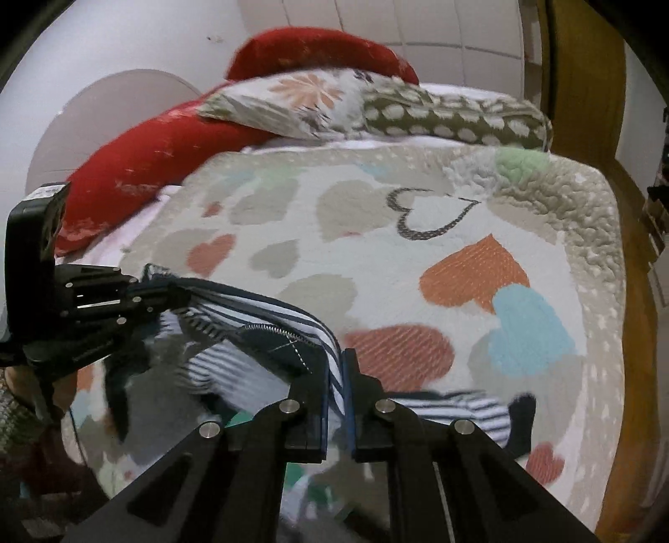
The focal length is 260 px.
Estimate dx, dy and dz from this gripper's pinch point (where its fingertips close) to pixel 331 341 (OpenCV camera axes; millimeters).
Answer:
(-1, -10, -5)

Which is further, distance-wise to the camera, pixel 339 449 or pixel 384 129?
pixel 384 129

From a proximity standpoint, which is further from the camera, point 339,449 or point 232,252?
point 232,252

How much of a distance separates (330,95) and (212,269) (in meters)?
0.508

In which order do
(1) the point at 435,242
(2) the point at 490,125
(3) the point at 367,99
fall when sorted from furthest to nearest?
(3) the point at 367,99 > (2) the point at 490,125 > (1) the point at 435,242

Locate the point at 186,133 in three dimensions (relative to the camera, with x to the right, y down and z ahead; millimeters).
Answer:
(-381, -408, 510)

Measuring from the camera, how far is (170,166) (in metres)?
0.538

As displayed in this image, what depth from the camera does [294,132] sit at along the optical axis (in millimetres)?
511

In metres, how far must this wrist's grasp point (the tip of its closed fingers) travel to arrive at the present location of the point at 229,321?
0.070

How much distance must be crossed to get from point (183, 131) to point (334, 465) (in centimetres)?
75.8

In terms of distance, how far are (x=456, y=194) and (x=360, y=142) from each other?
0.874ft

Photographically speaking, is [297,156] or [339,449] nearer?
[339,449]

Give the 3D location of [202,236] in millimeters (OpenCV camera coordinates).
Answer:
(-212, -85, 383)

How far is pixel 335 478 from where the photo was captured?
150 millimetres

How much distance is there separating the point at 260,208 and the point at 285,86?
1.256ft

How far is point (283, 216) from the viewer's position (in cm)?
35.6

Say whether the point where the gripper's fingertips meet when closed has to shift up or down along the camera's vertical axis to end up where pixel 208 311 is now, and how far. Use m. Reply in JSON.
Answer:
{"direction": "up", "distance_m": 0.020}

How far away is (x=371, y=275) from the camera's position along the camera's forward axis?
0.256 m

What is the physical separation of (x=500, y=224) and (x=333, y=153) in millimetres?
340

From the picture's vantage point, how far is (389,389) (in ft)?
0.610

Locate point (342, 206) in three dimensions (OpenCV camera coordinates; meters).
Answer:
(0.016, -0.108, 0.332)

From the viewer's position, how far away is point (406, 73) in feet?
1.930

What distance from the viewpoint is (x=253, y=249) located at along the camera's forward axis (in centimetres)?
32.9

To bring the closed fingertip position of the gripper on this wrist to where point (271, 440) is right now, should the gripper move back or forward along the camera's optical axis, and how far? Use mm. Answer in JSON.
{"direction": "back", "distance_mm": 69}

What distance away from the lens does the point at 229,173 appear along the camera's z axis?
1.655ft

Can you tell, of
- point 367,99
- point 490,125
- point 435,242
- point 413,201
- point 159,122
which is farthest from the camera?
point 159,122

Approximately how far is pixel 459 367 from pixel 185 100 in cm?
195.5
